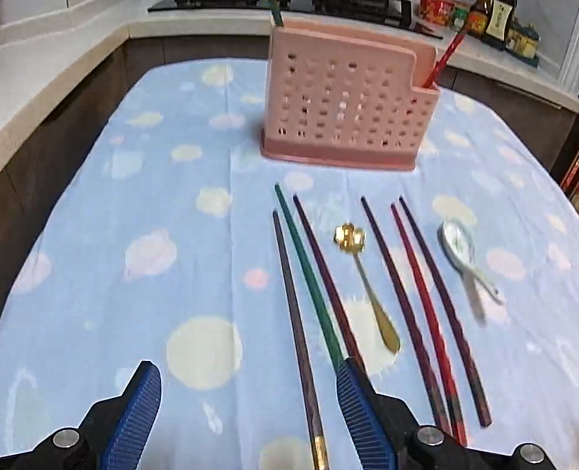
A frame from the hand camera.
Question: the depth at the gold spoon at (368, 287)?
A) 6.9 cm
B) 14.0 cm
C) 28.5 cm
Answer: C

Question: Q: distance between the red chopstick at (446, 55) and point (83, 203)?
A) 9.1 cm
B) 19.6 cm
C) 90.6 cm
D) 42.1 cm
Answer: D

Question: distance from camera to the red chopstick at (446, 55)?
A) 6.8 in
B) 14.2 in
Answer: B

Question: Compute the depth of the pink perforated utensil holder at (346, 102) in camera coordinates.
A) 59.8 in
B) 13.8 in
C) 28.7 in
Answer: B

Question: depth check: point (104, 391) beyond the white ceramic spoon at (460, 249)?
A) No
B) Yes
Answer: A

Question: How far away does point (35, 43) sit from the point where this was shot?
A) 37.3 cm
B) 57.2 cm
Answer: B

